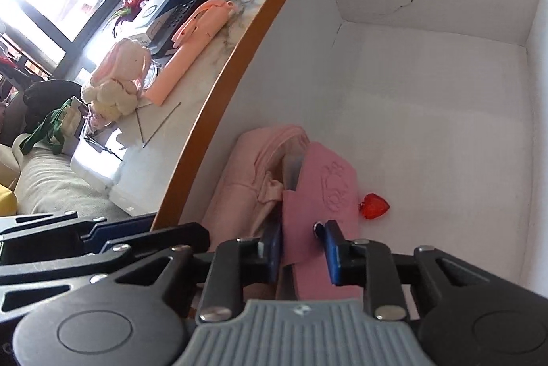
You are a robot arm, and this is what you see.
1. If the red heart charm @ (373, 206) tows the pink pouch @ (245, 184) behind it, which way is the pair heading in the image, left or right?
Right
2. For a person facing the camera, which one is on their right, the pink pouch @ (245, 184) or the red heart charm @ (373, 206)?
The pink pouch
